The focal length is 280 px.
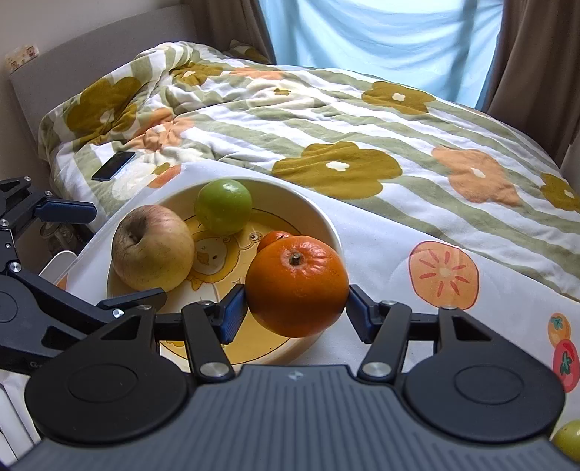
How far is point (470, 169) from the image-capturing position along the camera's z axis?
0.626 meters

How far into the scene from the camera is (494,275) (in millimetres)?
228

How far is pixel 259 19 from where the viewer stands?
3.817ft

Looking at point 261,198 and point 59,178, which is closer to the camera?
point 261,198

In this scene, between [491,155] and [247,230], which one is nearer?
[247,230]

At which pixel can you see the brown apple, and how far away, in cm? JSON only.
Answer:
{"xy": [153, 253], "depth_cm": 17.8}

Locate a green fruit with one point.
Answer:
[570, 439]

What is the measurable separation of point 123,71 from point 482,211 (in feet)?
3.662

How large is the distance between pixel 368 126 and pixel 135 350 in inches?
32.29

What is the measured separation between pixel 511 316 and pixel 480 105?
51.69 inches

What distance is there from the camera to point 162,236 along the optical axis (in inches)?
7.23

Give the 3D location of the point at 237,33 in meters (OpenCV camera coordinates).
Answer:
(-0.315, -1.186, 1.284)

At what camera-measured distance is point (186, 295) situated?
218mm

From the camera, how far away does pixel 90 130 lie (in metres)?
0.682

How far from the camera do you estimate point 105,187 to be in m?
0.589

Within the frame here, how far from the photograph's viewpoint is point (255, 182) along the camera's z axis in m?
0.266

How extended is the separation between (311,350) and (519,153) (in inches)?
39.82

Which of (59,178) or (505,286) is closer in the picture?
(505,286)

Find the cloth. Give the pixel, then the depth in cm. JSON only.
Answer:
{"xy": [380, 259], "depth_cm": 24.7}

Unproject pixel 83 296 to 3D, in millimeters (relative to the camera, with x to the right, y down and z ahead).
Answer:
(-207, 63, 215)
